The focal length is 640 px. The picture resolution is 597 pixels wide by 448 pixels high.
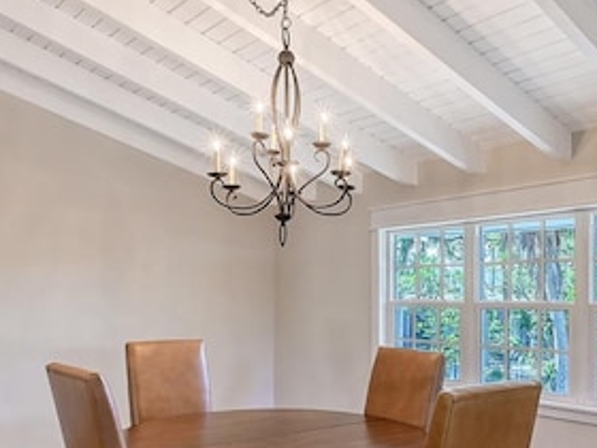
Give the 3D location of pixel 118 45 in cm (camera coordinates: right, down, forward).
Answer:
(-98, -96, 372)

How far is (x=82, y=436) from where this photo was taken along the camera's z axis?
2.06m

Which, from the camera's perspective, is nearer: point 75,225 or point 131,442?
point 131,442

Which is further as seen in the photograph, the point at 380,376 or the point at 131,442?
the point at 380,376

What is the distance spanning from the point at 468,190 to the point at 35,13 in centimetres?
254

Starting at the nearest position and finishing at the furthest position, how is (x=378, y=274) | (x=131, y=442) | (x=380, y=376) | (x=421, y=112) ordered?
1. (x=131, y=442)
2. (x=380, y=376)
3. (x=421, y=112)
4. (x=378, y=274)

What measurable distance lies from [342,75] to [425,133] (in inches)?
25.0

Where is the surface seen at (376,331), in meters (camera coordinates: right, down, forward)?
(0.55, 0.76, 4.42)

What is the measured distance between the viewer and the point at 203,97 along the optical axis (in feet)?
13.3

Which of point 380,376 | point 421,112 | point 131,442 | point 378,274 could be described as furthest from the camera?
point 378,274

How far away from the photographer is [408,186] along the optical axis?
170 inches

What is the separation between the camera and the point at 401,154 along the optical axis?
14.0 ft

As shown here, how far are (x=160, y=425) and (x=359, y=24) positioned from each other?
201cm

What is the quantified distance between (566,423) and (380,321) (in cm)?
149

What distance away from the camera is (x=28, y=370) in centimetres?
436

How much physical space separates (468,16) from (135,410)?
2312 mm

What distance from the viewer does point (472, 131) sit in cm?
376

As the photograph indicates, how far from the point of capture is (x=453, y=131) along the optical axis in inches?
148

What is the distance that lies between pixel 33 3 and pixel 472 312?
2.94m

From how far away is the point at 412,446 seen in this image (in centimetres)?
222

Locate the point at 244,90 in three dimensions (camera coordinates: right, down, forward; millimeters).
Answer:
(-281, -696, 3556)

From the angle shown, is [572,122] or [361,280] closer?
[572,122]

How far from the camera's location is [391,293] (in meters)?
4.46
